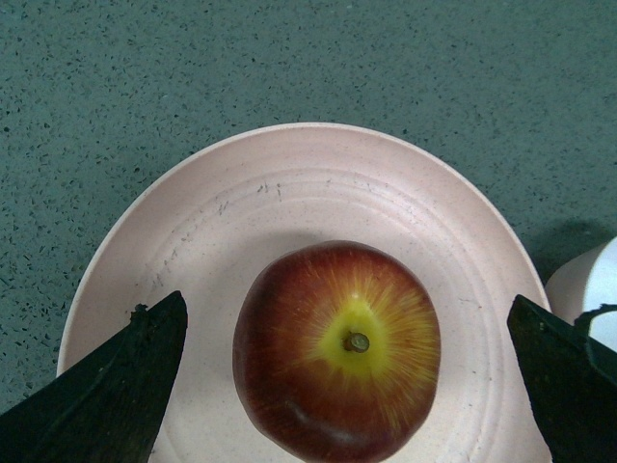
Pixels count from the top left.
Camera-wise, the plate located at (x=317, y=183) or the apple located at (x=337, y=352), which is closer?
That would be the apple.
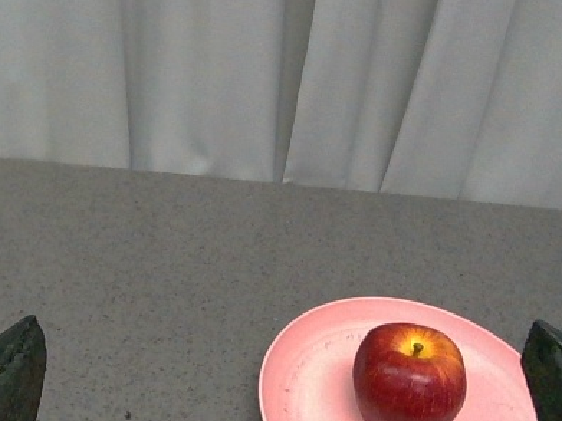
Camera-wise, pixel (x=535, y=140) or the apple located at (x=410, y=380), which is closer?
That would be the apple located at (x=410, y=380).
